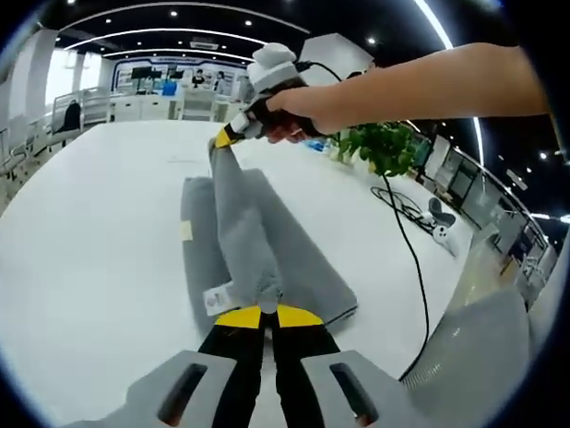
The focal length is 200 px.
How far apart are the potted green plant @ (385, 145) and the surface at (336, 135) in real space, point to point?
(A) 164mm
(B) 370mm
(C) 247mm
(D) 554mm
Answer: C
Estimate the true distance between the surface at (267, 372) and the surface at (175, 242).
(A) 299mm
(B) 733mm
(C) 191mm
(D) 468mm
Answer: C
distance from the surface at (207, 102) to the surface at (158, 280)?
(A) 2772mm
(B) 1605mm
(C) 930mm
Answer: A
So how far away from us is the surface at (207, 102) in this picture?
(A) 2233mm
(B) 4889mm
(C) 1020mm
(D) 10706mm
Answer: A
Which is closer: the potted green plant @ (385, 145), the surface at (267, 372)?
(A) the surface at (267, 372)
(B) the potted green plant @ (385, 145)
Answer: A
